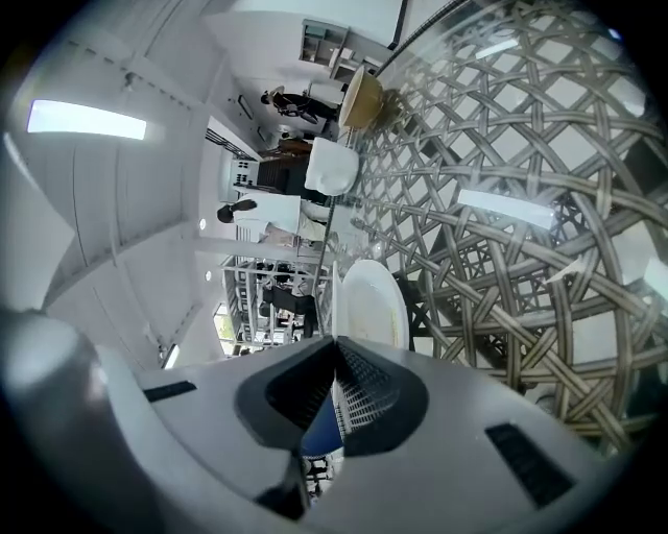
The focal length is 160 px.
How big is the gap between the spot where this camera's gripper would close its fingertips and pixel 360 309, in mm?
85

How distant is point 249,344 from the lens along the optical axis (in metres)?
3.163

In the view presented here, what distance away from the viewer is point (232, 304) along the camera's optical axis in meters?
2.701

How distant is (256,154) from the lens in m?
5.104

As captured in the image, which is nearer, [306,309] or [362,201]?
[362,201]

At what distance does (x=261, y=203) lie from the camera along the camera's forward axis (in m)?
1.376

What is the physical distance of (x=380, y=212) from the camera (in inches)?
8.27

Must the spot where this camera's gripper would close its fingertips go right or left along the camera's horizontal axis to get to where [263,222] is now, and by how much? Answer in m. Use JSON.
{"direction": "left", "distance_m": 0.700}

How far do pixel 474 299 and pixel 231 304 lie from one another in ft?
11.358

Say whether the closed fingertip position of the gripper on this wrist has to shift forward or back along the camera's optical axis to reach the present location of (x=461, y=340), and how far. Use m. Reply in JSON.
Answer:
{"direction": "back", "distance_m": 0.021}

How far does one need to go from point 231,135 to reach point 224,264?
130.04 inches

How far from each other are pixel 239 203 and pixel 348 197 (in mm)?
1453

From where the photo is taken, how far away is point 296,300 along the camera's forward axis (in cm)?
211.6

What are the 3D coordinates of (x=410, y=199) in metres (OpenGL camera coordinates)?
(0.077, 0.065, -0.153)

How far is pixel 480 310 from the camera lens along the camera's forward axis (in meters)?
0.078

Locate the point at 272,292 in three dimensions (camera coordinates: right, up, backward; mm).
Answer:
(-977, -473, -2248)

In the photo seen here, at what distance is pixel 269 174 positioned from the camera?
5.974 metres

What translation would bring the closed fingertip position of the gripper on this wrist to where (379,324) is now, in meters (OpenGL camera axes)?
(0.046, -0.008, -0.035)

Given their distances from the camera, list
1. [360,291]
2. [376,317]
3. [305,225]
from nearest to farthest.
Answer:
1. [376,317]
2. [360,291]
3. [305,225]

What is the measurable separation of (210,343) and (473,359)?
17.731 feet

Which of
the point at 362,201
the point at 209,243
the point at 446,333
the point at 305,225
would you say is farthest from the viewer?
the point at 209,243

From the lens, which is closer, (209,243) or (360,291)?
(360,291)

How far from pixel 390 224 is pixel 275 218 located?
4.728ft

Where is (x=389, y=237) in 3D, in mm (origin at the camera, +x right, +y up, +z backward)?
(63, 29, -185)

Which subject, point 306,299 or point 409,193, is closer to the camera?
point 409,193

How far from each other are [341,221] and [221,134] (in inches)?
187.10

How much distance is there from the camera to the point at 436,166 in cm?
11.8
